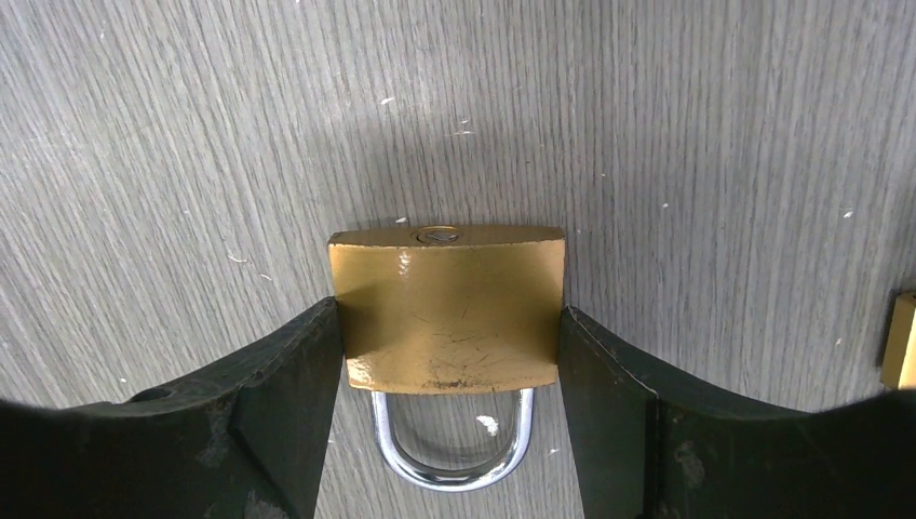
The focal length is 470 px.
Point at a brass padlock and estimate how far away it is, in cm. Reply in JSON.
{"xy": [449, 291], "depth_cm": 12.6}
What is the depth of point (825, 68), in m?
0.121
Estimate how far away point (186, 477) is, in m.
0.062
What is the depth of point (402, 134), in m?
0.133
